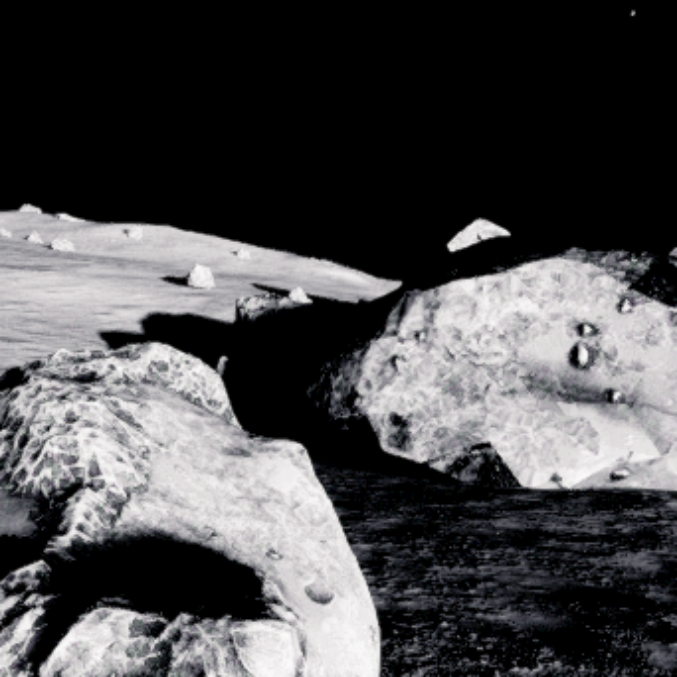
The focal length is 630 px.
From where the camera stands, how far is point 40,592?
262cm

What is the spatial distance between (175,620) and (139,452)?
7.90ft

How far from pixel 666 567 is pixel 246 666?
10286mm

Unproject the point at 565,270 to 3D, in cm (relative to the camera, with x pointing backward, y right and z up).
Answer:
(-1523, 493, 142)

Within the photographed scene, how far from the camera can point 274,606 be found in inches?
102

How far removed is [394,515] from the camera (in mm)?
12152

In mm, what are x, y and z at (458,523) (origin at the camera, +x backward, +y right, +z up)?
(-12022, 2175, -3529)

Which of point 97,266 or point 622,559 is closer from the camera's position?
point 622,559

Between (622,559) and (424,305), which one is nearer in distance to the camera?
(622,559)

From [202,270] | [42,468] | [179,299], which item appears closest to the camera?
[42,468]

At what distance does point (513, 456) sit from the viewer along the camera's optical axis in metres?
13.4

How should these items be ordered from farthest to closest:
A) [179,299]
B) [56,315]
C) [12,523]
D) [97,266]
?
[97,266] > [179,299] > [56,315] > [12,523]

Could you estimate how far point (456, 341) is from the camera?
15194mm

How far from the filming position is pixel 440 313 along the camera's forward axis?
15.4 m

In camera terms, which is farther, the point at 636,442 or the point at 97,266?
the point at 97,266

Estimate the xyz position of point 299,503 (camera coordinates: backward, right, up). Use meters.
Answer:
(-5.26, -0.35, -1.42)

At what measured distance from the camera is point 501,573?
935 centimetres

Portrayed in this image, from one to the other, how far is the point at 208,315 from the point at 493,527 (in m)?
31.6

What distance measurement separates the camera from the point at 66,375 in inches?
236

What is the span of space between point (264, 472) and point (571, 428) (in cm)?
987

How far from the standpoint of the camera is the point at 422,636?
6.81 metres

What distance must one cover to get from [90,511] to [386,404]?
11.7 m

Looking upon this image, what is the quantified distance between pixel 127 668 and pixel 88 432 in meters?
2.35
